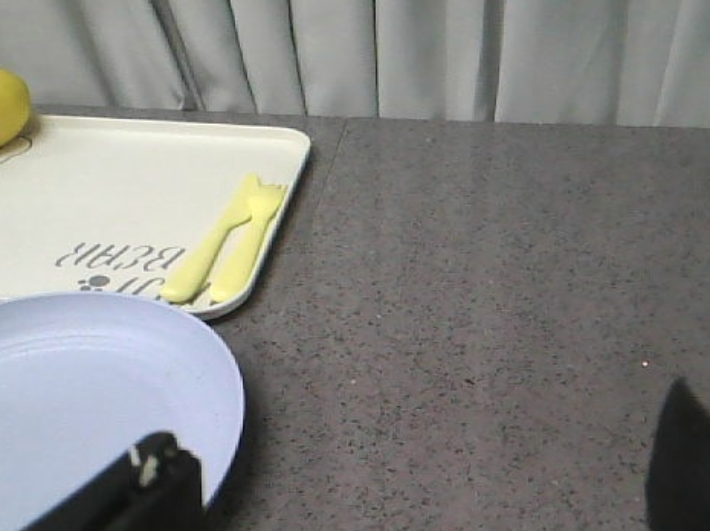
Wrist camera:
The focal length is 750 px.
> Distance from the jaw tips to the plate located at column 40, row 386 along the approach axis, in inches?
Still 10.9 in.
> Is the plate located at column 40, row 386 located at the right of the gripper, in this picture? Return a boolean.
false
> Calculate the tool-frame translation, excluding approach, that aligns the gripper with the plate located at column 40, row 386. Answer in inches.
Go 8.3 in left and 5.4 in down.
